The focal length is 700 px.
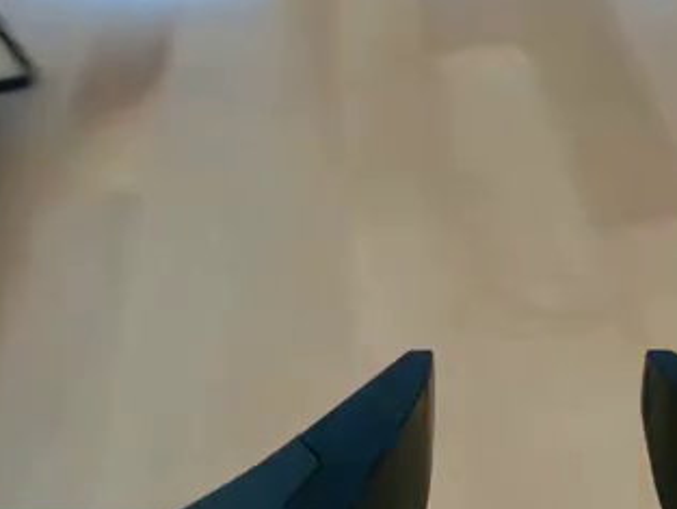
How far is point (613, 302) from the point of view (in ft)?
0.784

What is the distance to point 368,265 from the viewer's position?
27.7 centimetres

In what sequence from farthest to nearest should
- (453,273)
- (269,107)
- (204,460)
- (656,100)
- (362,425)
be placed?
(269,107) > (656,100) > (453,273) > (204,460) > (362,425)

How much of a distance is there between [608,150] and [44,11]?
13.84 inches

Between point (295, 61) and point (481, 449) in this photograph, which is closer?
point (481, 449)

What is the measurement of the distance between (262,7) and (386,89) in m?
0.113

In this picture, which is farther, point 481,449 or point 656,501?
point 481,449

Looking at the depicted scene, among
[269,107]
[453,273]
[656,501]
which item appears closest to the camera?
[656,501]

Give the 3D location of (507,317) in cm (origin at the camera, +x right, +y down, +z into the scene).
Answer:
(6.1, 2.3, 24.7)

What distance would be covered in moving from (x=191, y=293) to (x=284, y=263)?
38 millimetres

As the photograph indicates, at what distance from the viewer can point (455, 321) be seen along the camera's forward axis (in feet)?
0.823

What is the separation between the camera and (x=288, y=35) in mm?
389

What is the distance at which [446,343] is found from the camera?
246 mm

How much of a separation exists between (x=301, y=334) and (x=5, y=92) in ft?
0.809

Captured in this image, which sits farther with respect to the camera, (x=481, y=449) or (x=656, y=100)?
(x=656, y=100)

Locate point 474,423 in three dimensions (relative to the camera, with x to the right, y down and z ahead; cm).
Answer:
(4.5, 5.5, 22.5)

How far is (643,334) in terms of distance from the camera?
0.228 m

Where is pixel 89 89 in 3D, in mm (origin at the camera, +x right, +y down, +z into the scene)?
(-127, -86, 395)

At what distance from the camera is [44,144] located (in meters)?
0.374

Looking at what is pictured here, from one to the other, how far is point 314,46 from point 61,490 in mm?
239

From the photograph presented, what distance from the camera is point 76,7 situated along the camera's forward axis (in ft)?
1.494

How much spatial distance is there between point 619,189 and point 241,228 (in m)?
0.158

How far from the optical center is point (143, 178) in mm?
341
